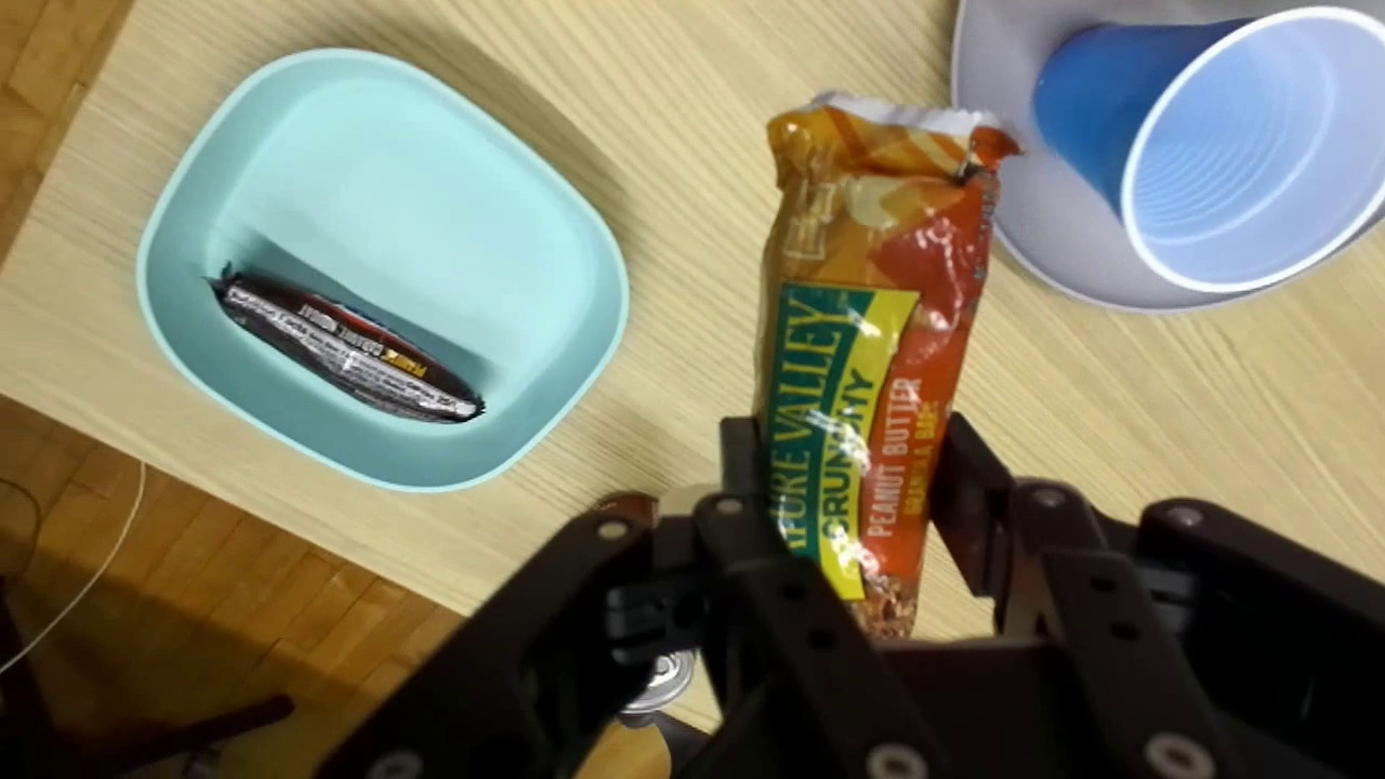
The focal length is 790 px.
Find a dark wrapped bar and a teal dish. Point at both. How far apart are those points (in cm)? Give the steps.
Dark wrapped bar: at (345, 352), depth: about 35.8 cm
Teal dish: at (410, 205), depth: about 35.6 cm
Difference in the image plane: about 7.3 cm
Depth difference = 35.8 - 35.6 = 0.2 cm
Total distance = sqrt(difference in the image plane^2 + depth difference^2) = sqrt(7.3^2 + 0.2^2) = 7.3 cm
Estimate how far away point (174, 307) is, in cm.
34.9
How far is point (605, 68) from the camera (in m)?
0.34
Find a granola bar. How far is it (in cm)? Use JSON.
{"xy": [865, 326], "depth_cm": 13.7}
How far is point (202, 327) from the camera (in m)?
0.36
